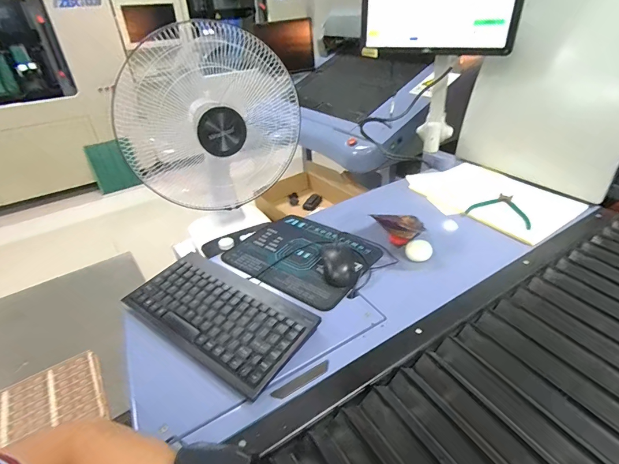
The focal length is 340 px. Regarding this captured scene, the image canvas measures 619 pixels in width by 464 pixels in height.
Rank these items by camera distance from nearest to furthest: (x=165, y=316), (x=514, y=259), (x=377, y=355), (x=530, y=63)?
(x=377, y=355), (x=165, y=316), (x=514, y=259), (x=530, y=63)

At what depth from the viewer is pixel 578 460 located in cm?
36.9

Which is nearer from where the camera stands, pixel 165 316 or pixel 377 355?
pixel 377 355

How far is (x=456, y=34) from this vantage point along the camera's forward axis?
80.0 centimetres

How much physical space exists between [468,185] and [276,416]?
0.708 metres

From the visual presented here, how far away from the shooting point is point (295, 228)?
2.402ft

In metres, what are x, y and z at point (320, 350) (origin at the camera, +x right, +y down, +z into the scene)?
(0.015, 0.165, 0.481)

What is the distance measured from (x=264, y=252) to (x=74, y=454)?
16.31 inches

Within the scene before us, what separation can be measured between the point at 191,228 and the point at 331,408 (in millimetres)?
899

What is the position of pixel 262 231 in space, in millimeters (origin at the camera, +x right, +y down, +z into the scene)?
(-101, -2, 739)

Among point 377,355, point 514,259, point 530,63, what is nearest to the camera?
point 377,355

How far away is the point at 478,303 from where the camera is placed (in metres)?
0.546

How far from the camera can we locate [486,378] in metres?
0.451

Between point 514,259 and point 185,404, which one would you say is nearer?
point 185,404

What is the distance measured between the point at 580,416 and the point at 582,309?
0.200m

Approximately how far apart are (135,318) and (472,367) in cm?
49.3

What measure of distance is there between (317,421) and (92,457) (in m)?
0.228

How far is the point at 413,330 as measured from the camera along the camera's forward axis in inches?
19.86

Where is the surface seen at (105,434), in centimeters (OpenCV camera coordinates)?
(-19.9, 19.8, 33.6)

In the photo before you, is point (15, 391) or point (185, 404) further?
point (15, 391)

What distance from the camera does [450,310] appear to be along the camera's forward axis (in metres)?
0.534

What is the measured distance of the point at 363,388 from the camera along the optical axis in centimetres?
43.6

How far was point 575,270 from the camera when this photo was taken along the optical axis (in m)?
0.600
